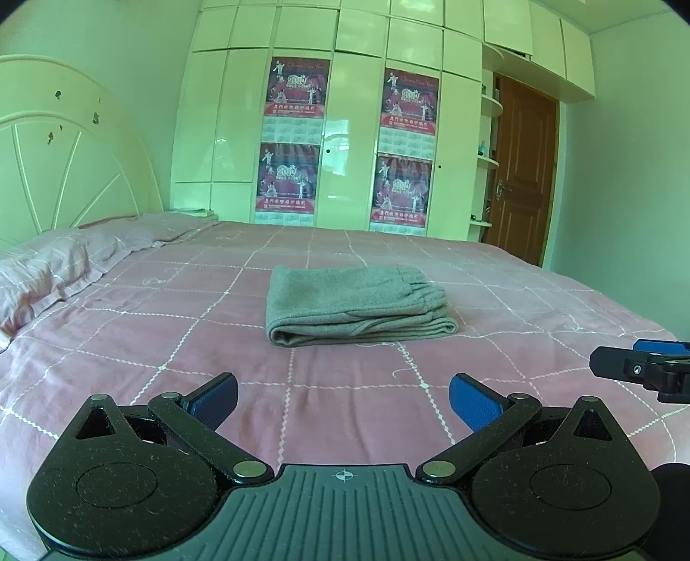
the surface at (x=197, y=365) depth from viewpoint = 329 mm
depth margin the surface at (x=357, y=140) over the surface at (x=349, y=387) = 1514 mm
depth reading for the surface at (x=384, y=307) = 455 mm
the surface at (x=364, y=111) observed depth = 1776 mm
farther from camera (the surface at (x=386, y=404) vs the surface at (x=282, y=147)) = The surface at (x=282, y=147)
